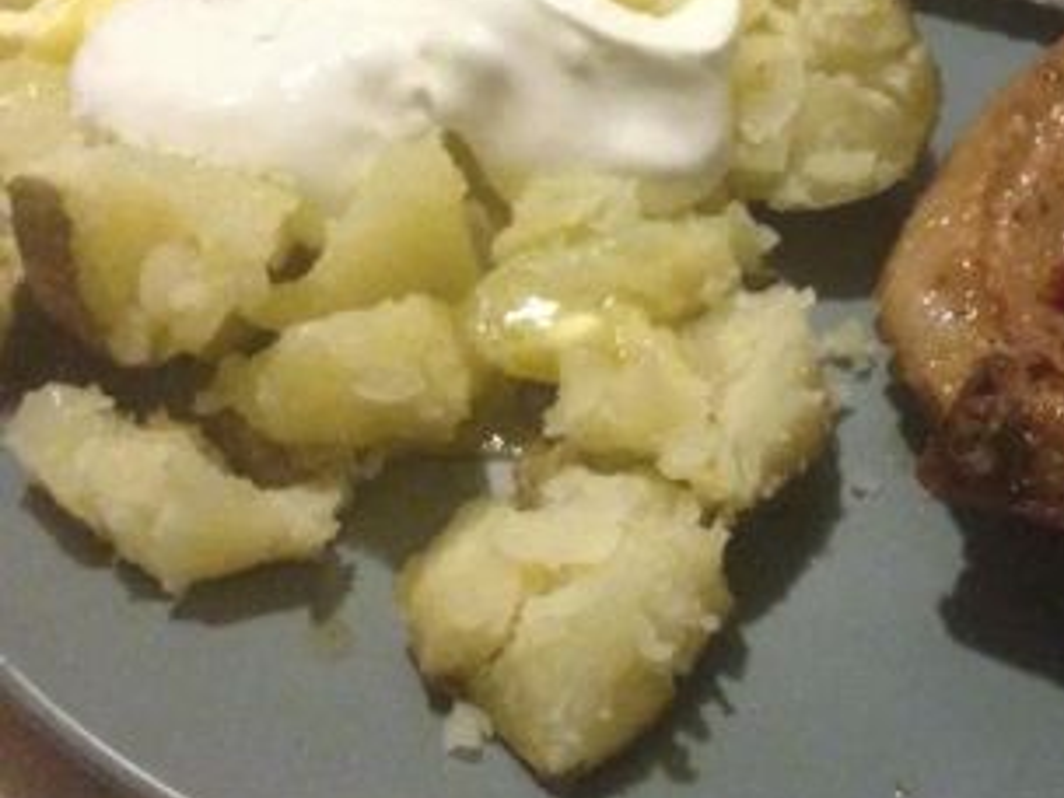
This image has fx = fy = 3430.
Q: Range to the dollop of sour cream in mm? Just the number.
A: 491
